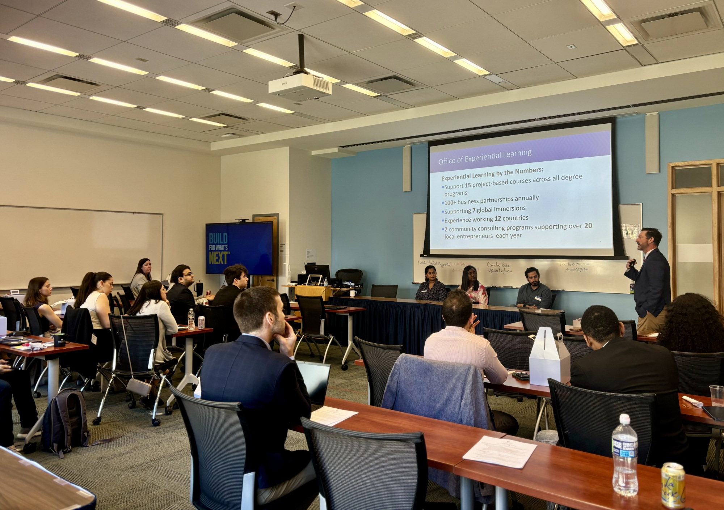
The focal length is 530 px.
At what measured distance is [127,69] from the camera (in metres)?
5.97

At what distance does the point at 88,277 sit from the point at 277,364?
405cm

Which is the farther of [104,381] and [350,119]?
[350,119]

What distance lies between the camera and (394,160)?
9.43 meters

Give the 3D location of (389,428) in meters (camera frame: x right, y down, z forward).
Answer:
(0.12, 0.72, 2.22)

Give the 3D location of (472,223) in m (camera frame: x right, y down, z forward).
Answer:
(1.74, -0.50, 8.35)

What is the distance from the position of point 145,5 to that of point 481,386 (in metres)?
4.09

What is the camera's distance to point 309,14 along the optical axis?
456 centimetres

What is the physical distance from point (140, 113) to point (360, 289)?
426cm

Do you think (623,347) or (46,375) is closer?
(623,347)

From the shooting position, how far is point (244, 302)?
2434 millimetres

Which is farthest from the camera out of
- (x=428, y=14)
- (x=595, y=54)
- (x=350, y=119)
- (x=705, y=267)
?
(x=350, y=119)

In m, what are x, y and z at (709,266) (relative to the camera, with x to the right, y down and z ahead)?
(4.38, 0.14, 6.72)

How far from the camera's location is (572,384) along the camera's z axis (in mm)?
2463

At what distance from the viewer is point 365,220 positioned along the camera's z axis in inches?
388

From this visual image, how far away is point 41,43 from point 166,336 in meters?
3.12

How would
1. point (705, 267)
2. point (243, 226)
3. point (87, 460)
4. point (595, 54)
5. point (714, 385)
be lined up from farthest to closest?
point (243, 226), point (705, 267), point (595, 54), point (87, 460), point (714, 385)

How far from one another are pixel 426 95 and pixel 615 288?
11.8 ft

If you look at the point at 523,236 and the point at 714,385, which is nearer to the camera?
the point at 714,385

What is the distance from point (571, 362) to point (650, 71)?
12.4ft

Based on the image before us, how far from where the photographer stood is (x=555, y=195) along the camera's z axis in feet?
24.8

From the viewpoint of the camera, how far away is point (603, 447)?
7.22 ft

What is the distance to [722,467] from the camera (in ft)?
10.9
